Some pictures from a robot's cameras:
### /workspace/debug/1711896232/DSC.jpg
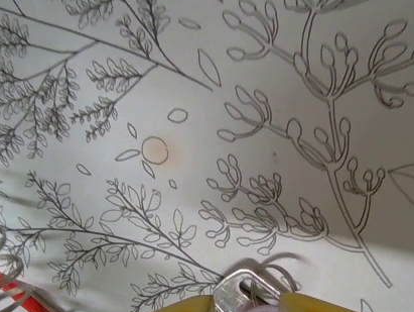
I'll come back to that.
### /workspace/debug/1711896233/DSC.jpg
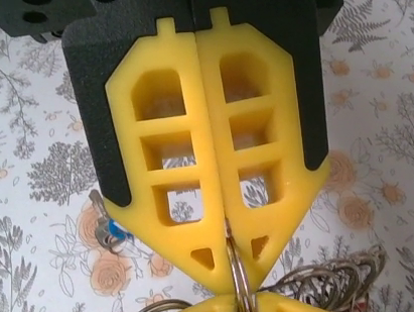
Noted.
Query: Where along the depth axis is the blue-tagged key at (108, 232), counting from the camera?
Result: The blue-tagged key at (108, 232) sits 12.4 inches from the camera.
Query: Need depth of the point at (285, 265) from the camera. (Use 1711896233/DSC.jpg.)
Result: The z-distance from the camera to the point at (285, 265) is 11.7 inches.
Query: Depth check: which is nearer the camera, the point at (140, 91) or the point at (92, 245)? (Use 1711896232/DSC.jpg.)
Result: Of the point at (140, 91) and the point at (92, 245), the camera is closer to the point at (140, 91).
